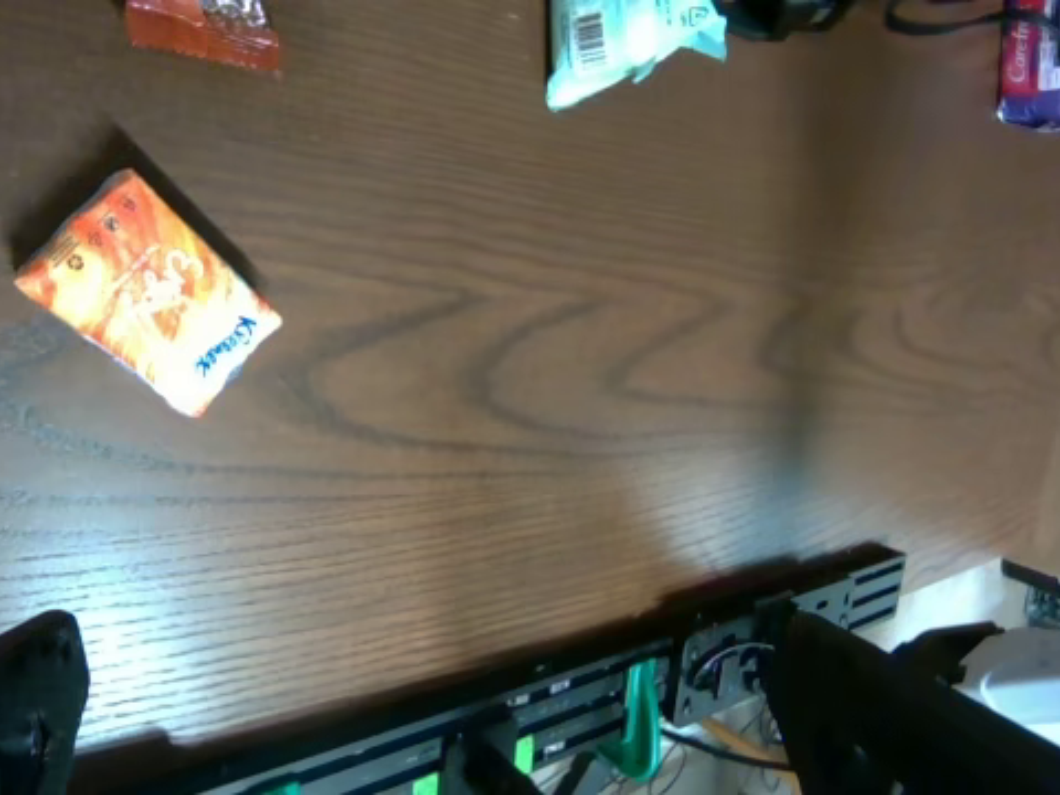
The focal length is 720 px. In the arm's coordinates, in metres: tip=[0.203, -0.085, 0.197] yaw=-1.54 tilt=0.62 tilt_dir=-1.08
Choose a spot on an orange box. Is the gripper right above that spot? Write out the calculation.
Orange box: pixel (126, 274)
Going straight down, the gripper lands at: (117, 394)
Error right in the image ~ 0.000 m
Error up in the image ~ 0.045 m
Image right, in the arm's axes = (cos(yaw), sin(yaw)) = (cos(-1.54), sin(-1.54)) = (0.031, -1.000)
Image up, in the arm's axes = (-sin(yaw), cos(yaw)) = (1.000, 0.031)
Move = error right * image right + error up * image up = 0.000 * (0.031, -1.000) + 0.045 * (1.000, 0.031) = (0.045, 0.001) m
New position = tip + move = (0.203, -0.085) + (0.045, 0.001) = (0.248, -0.084) m
Distance to move = sqrt(0.045**2 + 0.001**2) = 0.045 m
Lined up (within 0.02 m)? 0.045 >= 0.02, so no
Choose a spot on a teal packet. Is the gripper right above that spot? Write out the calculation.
Teal packet: pixel (612, 34)
Going straight down, the gripper lands at: (117, 394)
Error right in the image ~ 0.221 m
Error up in the image ~ 0.155 m
Image right, in the arm's axes = (cos(yaw), sin(yaw)) = (cos(-1.54), sin(-1.54)) = (0.031, -1.000)
Image up, in the arm's axes = (-sin(yaw), cos(yaw)) = (1.000, 0.031)
Move = error right * image right + error up * image up = 0.221 * (0.031, -1.000) + 0.155 * (1.000, 0.031) = (0.162, -0.216) m
New position = tip + move = (0.203, -0.085) + (0.162, -0.216) = (0.365, -0.301) m
Distance to move = sqrt(0.162**2 + (-0.216)**2) = 0.270 m
Lined up (within 0.02 m)? 0.270 >= 0.02, so no
